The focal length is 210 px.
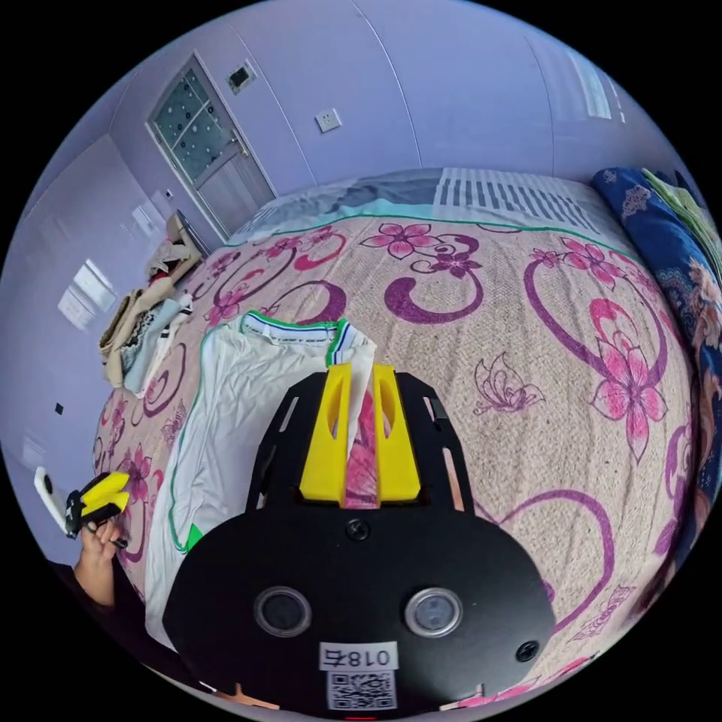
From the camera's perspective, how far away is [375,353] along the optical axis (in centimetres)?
21.5

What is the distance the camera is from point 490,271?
226 millimetres

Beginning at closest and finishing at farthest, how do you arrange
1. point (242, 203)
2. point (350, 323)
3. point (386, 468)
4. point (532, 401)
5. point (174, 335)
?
point (386, 468) → point (532, 401) → point (350, 323) → point (174, 335) → point (242, 203)

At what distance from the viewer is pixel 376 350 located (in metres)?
0.215

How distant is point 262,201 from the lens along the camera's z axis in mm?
970

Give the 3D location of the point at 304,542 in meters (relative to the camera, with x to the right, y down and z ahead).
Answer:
(-0.015, 0.043, 0.041)

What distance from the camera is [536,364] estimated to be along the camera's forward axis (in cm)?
15.2

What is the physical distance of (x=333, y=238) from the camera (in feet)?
1.210

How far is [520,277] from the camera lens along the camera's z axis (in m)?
0.207

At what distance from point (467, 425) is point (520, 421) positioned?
0.045 metres

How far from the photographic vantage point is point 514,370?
0.157 metres

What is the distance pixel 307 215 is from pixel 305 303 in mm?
484

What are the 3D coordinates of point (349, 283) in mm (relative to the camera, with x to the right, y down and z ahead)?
(-19, -118, 279)

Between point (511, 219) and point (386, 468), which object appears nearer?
point (386, 468)

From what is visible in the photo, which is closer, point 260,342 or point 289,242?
point 260,342

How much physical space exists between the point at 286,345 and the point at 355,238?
0.808ft

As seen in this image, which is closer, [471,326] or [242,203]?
[471,326]

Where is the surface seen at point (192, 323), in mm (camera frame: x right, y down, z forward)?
(-403, -106, 398)

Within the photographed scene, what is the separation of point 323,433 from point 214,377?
256 millimetres

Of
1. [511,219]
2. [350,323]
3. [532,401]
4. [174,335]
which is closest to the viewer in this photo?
[532,401]

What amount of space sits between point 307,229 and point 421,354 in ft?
1.591

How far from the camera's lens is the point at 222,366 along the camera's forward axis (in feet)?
0.835

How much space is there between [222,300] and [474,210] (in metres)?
0.572
